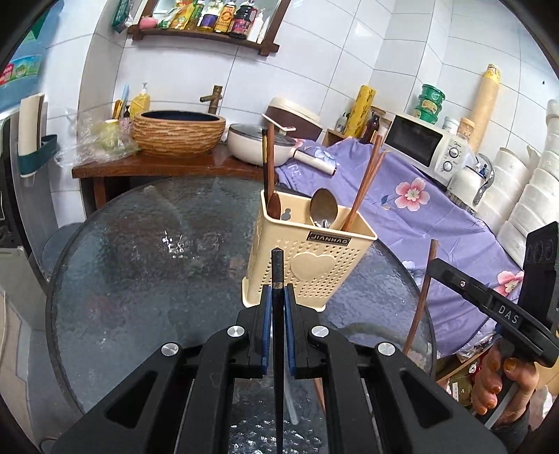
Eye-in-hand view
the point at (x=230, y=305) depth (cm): 29
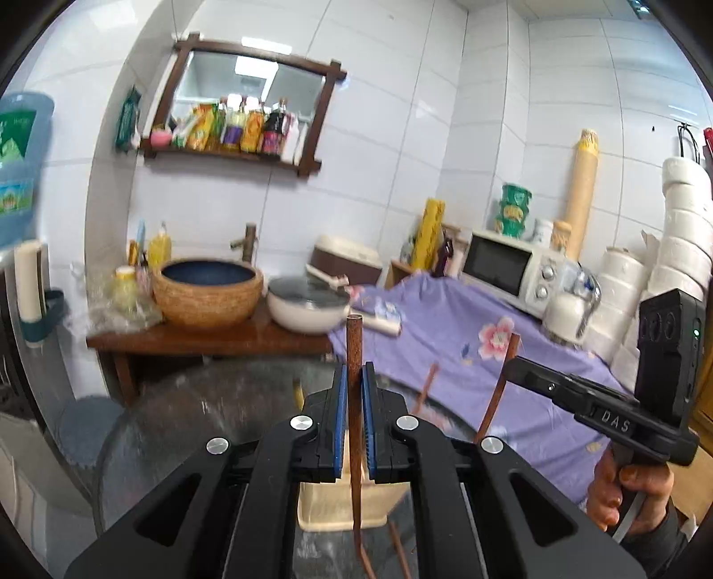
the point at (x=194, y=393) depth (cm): 48
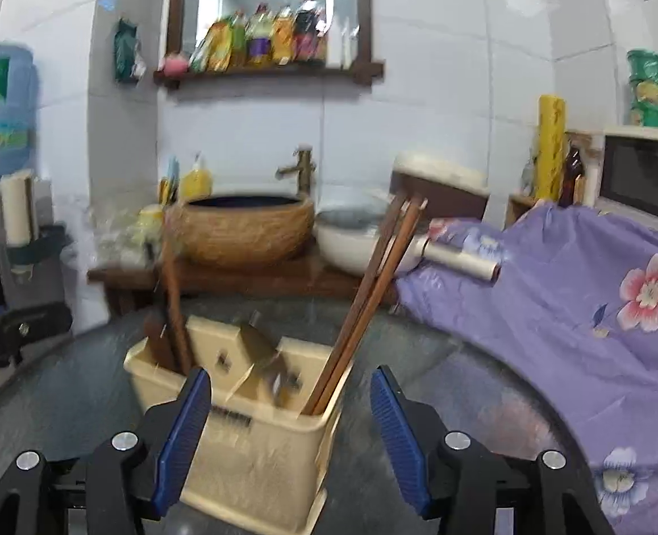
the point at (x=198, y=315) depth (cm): 60
